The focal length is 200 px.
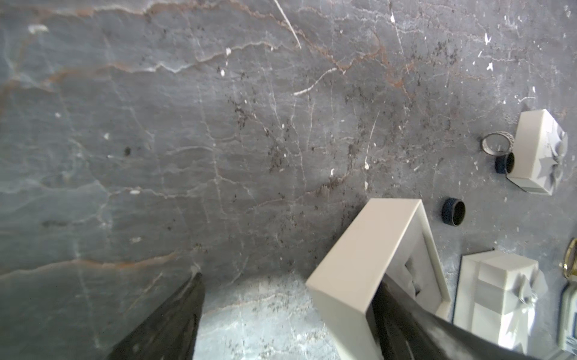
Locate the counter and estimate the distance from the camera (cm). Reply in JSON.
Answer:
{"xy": [219, 140], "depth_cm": 9.6}

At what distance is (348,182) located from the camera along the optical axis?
131mm

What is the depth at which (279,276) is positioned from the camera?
11.5 cm

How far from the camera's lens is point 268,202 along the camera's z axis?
0.109 metres

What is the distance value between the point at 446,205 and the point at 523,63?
194mm

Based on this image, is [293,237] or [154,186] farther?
[293,237]

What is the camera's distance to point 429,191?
168 millimetres

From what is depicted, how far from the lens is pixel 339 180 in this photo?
0.418ft

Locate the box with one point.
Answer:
(358, 249)

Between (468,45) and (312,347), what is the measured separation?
0.849ft

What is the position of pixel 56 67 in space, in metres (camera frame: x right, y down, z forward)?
(-0.082, -0.035, 0.071)

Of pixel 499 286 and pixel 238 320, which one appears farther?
pixel 499 286

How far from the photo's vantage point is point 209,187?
0.313 ft

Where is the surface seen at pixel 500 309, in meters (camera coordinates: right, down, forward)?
(0.180, 0.109, 0.171)

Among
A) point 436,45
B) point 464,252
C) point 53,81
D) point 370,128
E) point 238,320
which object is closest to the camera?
point 53,81

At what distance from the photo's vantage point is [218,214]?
9.8 cm

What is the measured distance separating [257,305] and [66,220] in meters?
0.091

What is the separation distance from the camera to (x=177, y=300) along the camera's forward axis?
0.075 meters

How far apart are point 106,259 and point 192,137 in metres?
0.057
